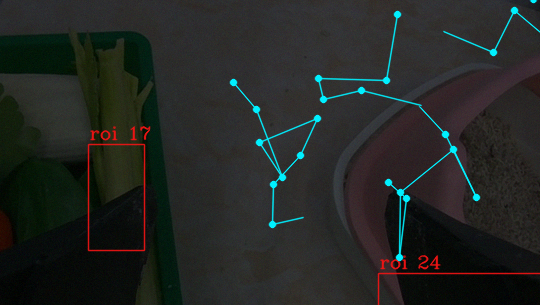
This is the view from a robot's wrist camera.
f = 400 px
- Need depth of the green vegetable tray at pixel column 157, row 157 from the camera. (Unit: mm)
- 311 millimeters
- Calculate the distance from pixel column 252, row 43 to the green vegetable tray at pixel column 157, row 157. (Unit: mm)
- 207 millimeters
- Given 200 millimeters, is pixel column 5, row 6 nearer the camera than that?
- No
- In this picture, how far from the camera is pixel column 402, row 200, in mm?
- 132 millimeters
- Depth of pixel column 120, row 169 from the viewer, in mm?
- 283 millimeters
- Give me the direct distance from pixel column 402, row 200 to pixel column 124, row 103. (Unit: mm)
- 232 millimeters
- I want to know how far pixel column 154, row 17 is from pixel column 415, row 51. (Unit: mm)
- 324 millimeters
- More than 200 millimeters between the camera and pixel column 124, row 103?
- Yes
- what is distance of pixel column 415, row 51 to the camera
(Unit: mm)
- 509 millimeters
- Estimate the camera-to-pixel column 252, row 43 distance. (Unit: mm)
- 457 millimeters
